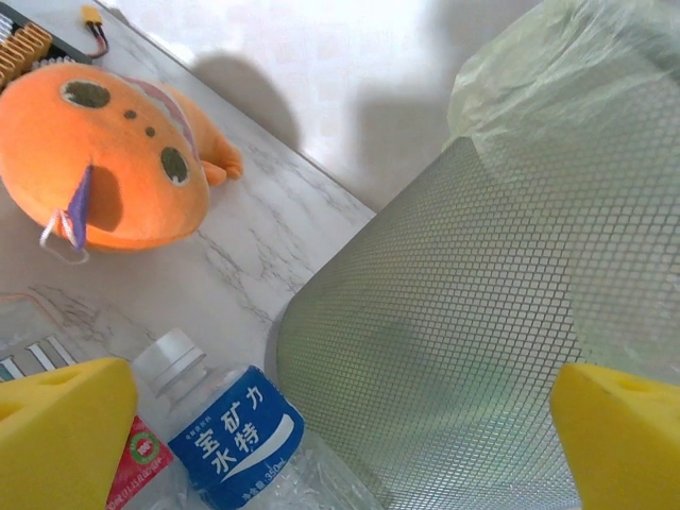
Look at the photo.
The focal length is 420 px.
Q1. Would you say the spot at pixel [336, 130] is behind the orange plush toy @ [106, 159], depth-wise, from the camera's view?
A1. yes

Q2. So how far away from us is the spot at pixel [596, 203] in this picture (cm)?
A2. about 15.0 cm

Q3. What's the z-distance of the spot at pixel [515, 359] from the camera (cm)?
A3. about 17.7 cm

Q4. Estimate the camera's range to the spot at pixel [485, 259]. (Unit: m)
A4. about 0.184 m

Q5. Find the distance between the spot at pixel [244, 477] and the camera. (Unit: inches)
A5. about 7.7 in

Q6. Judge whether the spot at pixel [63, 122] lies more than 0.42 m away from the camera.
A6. no

